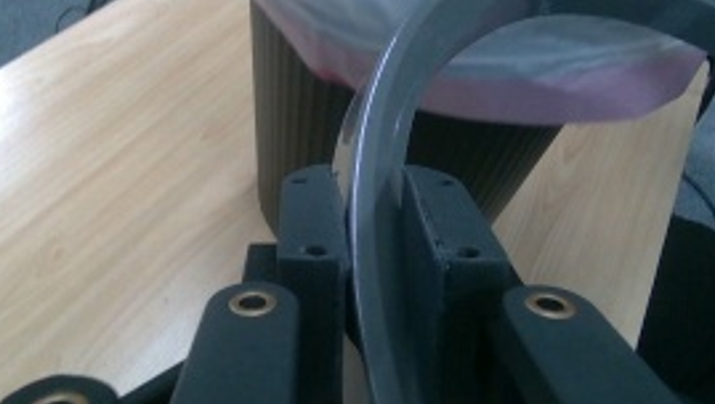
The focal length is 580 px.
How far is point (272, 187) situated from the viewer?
41.9cm

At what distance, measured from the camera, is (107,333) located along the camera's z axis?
0.386 metres

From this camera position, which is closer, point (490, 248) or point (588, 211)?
point (490, 248)

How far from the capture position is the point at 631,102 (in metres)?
0.242

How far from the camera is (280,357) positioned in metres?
0.062

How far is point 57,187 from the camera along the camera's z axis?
45.1cm

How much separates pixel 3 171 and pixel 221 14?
0.289 m

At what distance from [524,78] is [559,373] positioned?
17.7cm

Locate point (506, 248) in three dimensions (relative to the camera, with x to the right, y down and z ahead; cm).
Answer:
(12.1, 3.8, 48.5)

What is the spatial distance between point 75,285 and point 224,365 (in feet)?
1.293

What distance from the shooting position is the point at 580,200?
53.3cm

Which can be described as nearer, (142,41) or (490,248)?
(490,248)

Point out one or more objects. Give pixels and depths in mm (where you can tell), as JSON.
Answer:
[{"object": "grey ring", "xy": [378, 272]}, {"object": "bin", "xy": [299, 139], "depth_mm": 353}]

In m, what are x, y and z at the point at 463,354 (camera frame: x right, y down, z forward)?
(0.014, 0.021, 0.079)

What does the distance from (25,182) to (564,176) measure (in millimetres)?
472

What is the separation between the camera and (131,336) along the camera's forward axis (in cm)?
38.8

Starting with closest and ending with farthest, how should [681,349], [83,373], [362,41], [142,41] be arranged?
[362,41]
[83,373]
[681,349]
[142,41]

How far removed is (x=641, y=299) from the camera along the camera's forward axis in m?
0.477
